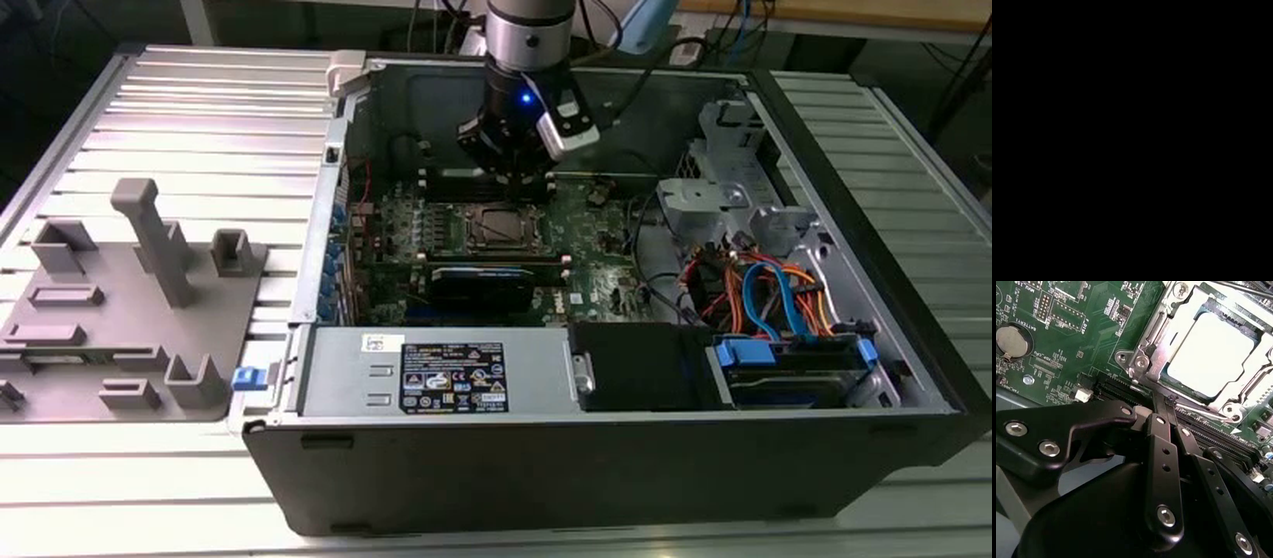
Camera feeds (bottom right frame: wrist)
As the crow flies, the thin metal locking lever at (x=1202, y=412) to the round coin battery at (x=1011, y=340) is fourteen centimetres.
The z-distance from the camera to the round coin battery at (x=1011, y=340) is fourteen centimetres.
The thin metal locking lever at (x=1202, y=412) has a depth from the camera of seventeen centimetres.
From the lens, the surface at (x=1081, y=353) is about fifteen centimetres away.
From the viewpoint of this photo, the surface at (x=1192, y=351) is fourteen centimetres away.
